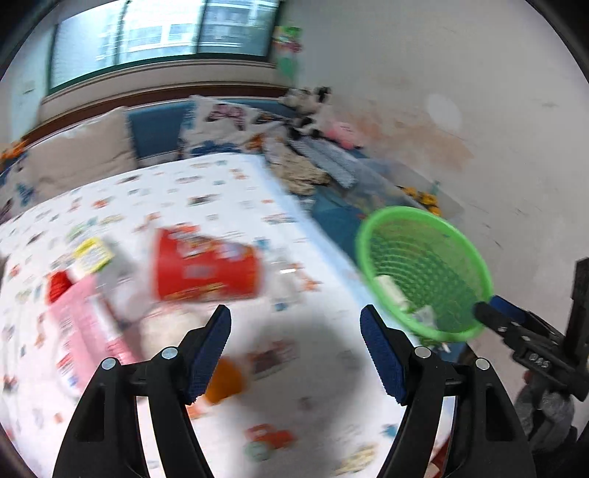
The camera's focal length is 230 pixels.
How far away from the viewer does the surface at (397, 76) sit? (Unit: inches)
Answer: The depth is 30.6in.
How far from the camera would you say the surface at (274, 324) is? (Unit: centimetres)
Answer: Maybe 23.1cm.
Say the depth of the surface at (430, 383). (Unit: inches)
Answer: Approximately 2.1in.
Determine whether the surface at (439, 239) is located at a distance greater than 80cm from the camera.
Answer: No
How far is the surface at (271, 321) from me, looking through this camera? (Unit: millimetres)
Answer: It's roughly 233mm from the lens.
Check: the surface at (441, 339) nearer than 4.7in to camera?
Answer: No
